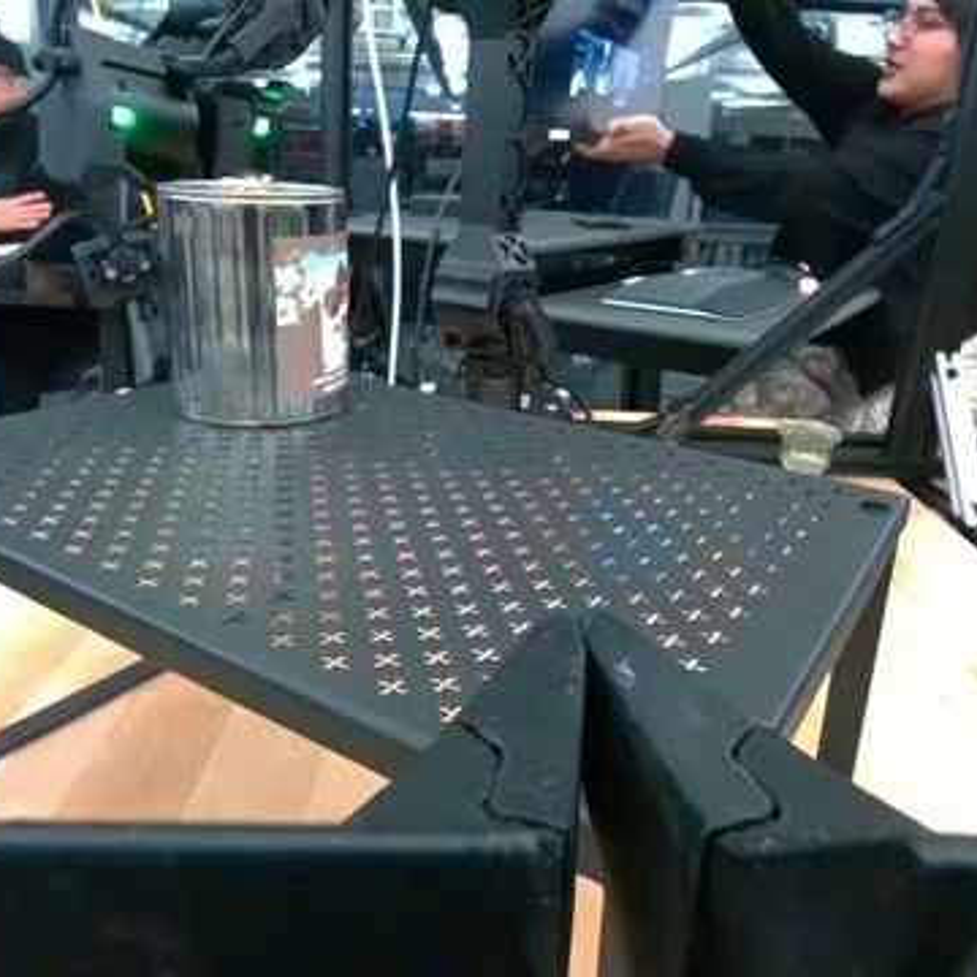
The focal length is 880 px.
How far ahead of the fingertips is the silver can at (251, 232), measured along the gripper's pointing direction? Around 24.3 cm forward.
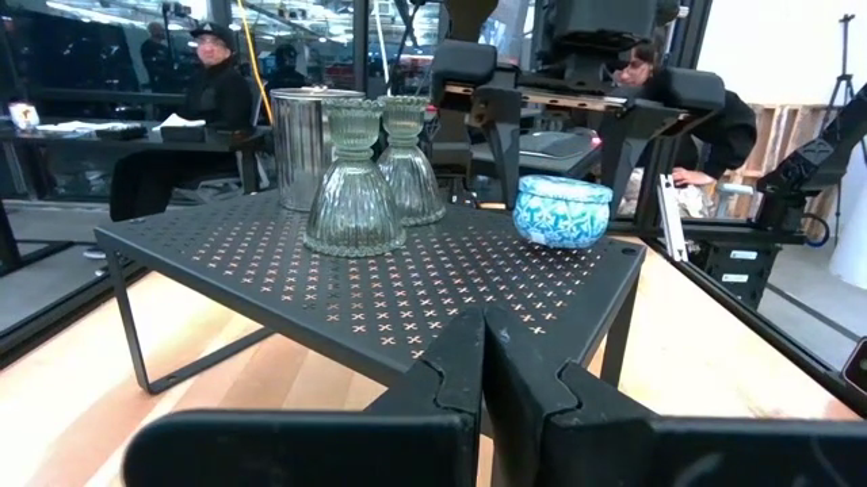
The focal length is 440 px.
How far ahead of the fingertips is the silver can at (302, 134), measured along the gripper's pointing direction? Around 25.3 cm forward.
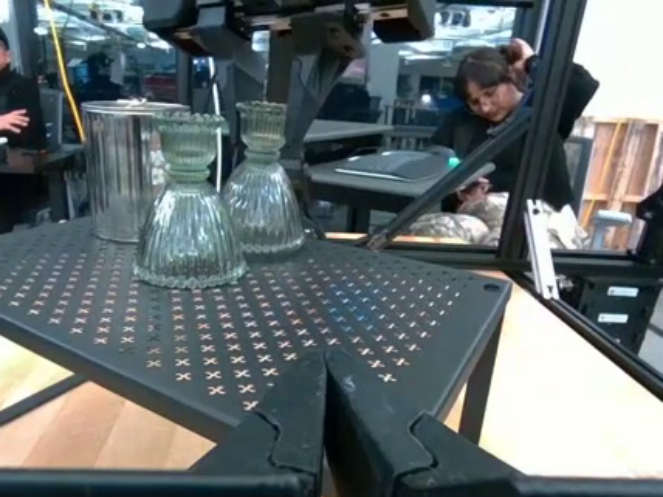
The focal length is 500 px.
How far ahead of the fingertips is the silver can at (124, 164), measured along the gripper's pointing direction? Around 25.2 cm forward.
